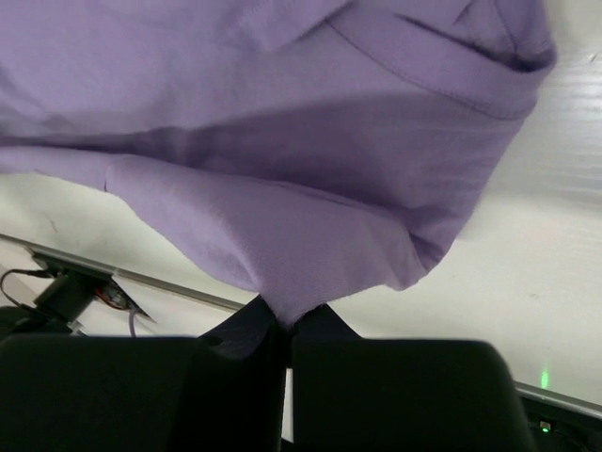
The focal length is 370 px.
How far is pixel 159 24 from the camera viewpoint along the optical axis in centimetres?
18.8

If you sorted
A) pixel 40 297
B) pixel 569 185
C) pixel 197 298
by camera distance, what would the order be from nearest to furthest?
pixel 569 185 < pixel 197 298 < pixel 40 297

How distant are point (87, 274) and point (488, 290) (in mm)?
533

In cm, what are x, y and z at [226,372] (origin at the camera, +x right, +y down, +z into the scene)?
(-1.0, 1.8, 4.5)

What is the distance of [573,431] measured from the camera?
295 millimetres

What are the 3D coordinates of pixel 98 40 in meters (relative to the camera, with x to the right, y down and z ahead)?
(-0.125, -0.109, 0.217)

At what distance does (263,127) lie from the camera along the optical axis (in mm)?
217

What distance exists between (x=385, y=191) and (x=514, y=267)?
3.58 inches

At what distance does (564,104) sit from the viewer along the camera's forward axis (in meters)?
0.145

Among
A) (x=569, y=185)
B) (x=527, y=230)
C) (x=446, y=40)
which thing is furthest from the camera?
(x=527, y=230)

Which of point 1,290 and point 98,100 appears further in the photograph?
point 1,290

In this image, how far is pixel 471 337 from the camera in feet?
0.938

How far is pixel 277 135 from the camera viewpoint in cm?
21.7

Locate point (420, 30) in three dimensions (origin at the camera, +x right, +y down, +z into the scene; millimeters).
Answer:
(44, -76, 145)

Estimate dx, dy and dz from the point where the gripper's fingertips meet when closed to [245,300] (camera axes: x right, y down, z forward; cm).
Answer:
(-6.4, 6.6, 25.5)

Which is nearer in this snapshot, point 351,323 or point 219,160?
point 219,160

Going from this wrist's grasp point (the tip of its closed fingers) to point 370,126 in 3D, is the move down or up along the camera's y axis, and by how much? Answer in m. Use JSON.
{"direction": "up", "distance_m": 0.068}

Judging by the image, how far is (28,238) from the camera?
0.563 metres

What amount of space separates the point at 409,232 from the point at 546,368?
0.565 feet

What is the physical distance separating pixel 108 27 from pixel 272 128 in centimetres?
10.8

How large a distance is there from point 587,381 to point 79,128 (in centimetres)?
43.2

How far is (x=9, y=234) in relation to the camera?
58.6cm

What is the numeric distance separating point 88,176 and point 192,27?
193mm

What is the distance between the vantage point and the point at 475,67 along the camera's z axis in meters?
0.144

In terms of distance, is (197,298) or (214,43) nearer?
(214,43)

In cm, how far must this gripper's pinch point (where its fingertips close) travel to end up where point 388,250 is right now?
6.3

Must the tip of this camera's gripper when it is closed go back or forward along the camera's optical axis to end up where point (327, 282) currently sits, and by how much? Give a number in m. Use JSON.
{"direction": "back", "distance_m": 0.025}
